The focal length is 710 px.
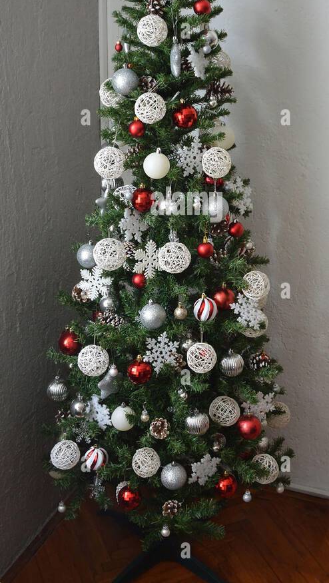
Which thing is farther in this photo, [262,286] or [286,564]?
[286,564]

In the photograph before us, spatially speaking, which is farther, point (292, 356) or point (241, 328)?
point (292, 356)

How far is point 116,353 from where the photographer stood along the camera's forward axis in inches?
73.9

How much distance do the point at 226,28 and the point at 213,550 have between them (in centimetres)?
162

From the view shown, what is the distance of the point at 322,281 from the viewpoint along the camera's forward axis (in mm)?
2255

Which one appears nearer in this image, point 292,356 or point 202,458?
point 202,458

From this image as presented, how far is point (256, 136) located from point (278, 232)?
318 mm

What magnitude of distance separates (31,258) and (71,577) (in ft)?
3.09

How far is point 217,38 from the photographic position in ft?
5.85

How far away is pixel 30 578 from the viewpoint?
7.04 feet

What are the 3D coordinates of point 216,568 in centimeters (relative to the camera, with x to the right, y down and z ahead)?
(16, 82, 218)

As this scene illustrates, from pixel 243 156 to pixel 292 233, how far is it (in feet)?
0.96

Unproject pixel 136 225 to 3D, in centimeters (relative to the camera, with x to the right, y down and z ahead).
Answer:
(-7, -17, 180)

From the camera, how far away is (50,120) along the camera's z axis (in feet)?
6.82

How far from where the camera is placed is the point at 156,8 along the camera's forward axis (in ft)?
5.56

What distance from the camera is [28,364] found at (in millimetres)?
2129

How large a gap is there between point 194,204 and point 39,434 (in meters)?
0.91

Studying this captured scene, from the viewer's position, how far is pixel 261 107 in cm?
217

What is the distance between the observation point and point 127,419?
184cm

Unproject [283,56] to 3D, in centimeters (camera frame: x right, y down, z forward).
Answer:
(36, -71, 209)

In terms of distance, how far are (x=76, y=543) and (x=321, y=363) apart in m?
0.96
